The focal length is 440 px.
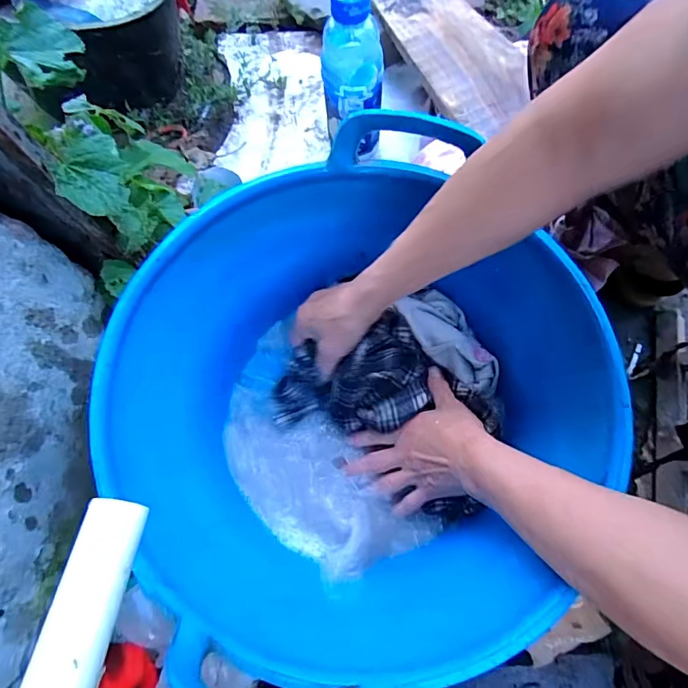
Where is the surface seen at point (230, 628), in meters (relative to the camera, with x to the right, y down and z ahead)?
(-0.076, 0.192, 0.299)

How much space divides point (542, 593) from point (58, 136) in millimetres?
547

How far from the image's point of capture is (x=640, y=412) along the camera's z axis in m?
0.575

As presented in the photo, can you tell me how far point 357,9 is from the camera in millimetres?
442

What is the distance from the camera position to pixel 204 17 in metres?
0.741

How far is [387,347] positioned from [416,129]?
7.74 inches

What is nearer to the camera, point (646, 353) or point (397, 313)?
point (397, 313)

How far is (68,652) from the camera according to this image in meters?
0.165

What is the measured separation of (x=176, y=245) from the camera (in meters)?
0.383

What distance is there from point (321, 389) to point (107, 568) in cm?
29.4

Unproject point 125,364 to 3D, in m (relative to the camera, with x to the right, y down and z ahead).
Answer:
(-0.180, 0.017, 0.367)

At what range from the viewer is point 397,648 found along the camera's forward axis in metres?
0.303

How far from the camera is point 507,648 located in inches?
10.89

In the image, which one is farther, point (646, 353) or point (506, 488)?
point (646, 353)

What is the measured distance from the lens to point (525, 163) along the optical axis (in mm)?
272

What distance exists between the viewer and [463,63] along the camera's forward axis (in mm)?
584

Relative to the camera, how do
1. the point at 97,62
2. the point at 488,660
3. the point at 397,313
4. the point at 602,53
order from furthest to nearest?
the point at 97,62, the point at 397,313, the point at 488,660, the point at 602,53

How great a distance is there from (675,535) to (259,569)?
0.300 metres

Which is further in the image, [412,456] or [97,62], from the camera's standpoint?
[97,62]

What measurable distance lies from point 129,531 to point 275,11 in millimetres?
845

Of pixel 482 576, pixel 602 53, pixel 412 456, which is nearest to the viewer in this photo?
pixel 602 53

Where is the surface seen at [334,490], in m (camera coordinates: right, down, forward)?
(-0.009, 0.148, 0.445)

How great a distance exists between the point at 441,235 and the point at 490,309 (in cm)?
15.7
